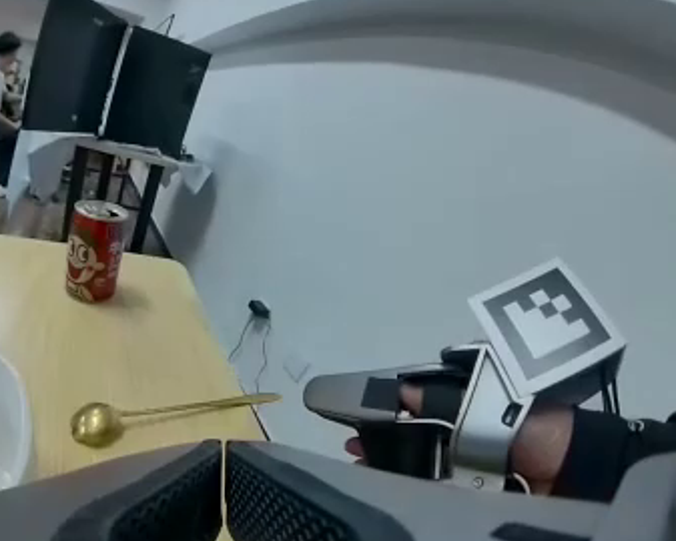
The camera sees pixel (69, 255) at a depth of 0.195 m.
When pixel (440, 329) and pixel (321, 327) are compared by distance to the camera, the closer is pixel (440, 329).
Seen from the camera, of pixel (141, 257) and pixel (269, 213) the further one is pixel (269, 213).
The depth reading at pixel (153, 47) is 0.899 m.
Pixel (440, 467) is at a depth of 0.188 m.
